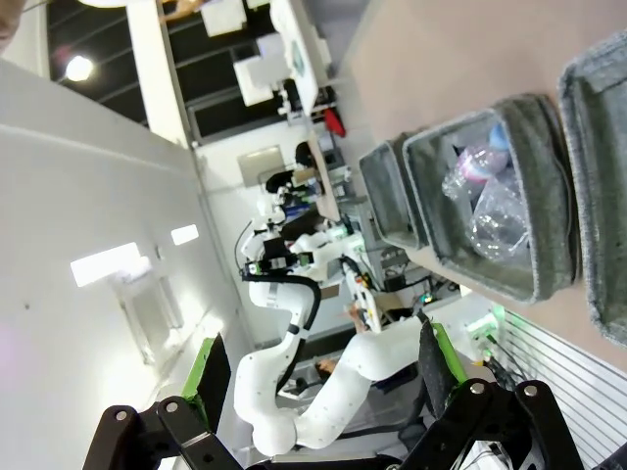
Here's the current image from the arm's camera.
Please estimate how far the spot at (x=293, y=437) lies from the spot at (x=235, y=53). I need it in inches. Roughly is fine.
228
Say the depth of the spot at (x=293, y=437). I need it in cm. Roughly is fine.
88
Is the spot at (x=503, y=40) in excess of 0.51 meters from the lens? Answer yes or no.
no
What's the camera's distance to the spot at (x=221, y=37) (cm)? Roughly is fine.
514
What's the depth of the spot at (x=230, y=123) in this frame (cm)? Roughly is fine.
548
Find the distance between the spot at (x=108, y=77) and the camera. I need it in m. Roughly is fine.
4.70
